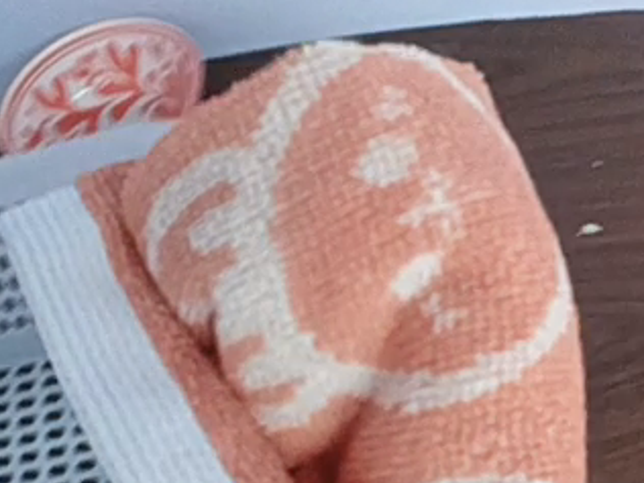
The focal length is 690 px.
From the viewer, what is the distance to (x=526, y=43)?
17.43 inches

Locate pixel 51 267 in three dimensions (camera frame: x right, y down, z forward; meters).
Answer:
(-0.033, 0.003, 0.080)

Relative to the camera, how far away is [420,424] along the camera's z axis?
72 millimetres

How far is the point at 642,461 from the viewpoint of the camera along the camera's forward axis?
0.977ft

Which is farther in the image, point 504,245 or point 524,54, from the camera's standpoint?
point 524,54

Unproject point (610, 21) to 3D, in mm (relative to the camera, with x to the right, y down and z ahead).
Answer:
(204, -166, 454)

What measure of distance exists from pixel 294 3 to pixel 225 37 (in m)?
0.051

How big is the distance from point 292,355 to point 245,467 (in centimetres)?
1.3

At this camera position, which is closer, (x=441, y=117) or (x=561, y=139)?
(x=441, y=117)

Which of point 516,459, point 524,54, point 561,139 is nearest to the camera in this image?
point 516,459

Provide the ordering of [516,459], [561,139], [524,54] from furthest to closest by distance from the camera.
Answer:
[524,54] > [561,139] > [516,459]

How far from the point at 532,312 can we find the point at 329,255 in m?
0.024

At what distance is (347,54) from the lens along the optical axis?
8.0 cm

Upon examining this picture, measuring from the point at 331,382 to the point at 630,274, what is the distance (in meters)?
0.322

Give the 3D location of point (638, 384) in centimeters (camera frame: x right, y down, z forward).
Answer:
(16.2, 7.0, 31.8)

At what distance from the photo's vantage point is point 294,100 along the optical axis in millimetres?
78

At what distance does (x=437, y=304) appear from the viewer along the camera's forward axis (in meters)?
0.074

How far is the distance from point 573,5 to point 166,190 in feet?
1.490

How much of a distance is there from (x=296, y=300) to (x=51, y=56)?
35.1 cm

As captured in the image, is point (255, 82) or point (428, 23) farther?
point (428, 23)

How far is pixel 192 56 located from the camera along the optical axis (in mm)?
357

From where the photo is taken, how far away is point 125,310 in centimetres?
7.7

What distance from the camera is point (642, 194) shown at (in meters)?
0.376
